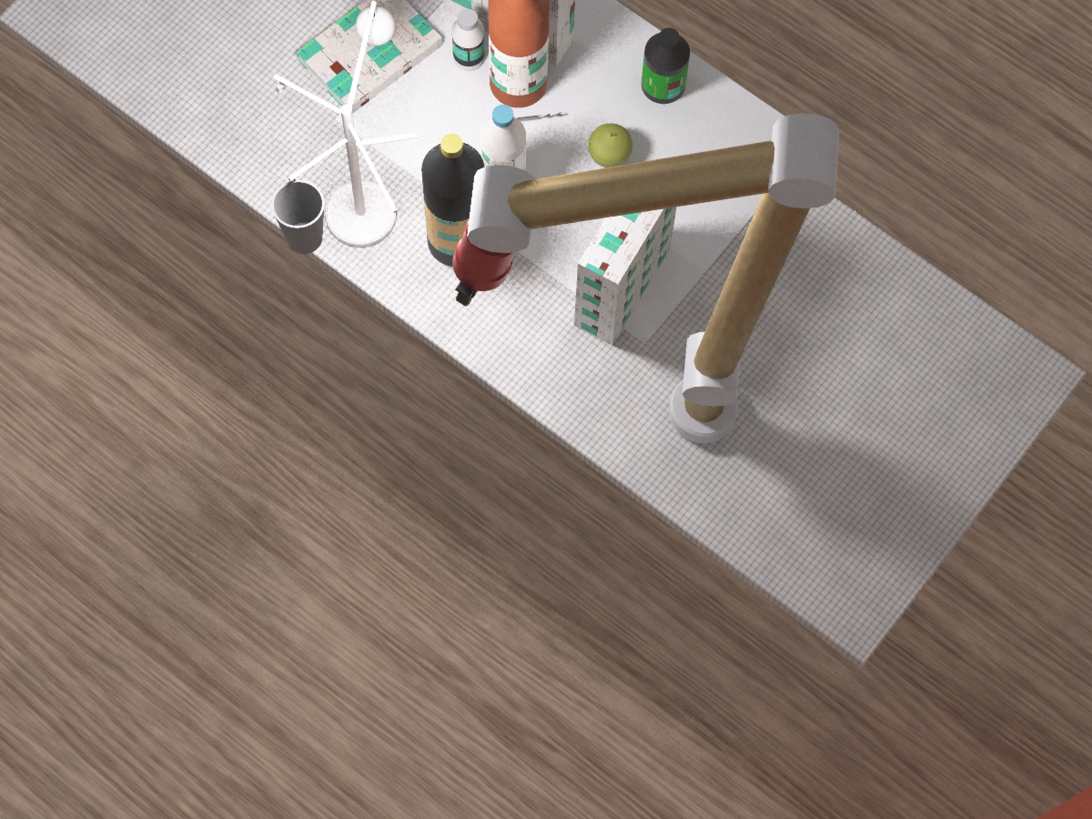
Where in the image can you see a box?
(620, 269)

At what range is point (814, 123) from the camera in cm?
259.4

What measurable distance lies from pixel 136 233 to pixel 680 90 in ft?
3.82

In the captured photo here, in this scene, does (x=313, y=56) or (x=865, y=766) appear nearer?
(x=313, y=56)

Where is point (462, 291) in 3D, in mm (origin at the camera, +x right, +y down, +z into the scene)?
(-105, -149, 2955)

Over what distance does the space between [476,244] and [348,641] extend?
129.7cm

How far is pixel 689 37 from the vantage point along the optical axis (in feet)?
14.29

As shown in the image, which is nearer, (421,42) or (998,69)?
(421,42)

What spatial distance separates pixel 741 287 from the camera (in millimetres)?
2896

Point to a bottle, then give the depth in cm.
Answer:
(468,41), 348.7 cm

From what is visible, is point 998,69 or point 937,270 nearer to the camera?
point 937,270

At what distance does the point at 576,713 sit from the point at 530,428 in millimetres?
513

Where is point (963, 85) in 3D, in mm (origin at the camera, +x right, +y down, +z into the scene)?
(771, -598, 4328)

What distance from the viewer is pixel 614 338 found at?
133.79 inches

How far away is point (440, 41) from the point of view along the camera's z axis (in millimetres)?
3568

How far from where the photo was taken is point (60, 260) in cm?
418.0

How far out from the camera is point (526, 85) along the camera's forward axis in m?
3.48

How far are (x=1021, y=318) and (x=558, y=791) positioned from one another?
3.887ft

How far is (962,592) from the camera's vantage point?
13.069ft
